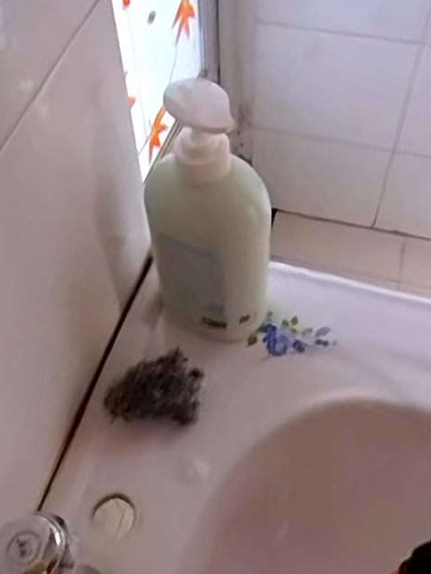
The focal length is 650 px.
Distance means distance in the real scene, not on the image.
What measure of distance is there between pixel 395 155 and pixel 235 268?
0.98 meters

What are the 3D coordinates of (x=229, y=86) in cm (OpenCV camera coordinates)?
(2.8, -39.8, 129.0)

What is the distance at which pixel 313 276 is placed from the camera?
0.58m

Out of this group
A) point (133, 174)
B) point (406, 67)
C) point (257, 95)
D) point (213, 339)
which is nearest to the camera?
point (133, 174)

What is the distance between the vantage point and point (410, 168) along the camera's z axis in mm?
1366

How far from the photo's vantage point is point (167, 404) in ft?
1.56

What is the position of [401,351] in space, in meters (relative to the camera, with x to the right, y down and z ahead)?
(0.151, 0.053, 0.529)

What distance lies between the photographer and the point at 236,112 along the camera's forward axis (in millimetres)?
1334

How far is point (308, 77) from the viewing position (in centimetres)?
125.3

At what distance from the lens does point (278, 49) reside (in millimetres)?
1221

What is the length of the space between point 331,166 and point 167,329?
3.157 ft

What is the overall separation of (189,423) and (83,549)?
114 mm

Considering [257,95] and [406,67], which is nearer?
[406,67]

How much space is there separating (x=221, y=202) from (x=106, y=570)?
255 millimetres

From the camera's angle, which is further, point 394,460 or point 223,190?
point 394,460

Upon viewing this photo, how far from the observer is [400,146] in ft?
4.39

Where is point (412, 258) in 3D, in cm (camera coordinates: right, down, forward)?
(46.6, -6.7, 154.3)

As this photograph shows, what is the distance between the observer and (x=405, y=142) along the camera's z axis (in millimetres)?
1328

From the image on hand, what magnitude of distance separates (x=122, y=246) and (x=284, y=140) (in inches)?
37.74

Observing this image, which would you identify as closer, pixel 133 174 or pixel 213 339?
pixel 133 174

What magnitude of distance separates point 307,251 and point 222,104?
1199 millimetres

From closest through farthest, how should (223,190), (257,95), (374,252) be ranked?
(223,190), (257,95), (374,252)

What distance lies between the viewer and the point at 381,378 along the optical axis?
1.699ft
